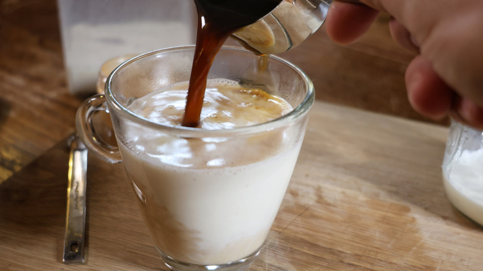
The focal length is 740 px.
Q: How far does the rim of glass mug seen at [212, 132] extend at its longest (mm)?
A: 85
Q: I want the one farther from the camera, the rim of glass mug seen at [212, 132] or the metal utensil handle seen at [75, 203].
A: metal utensil handle
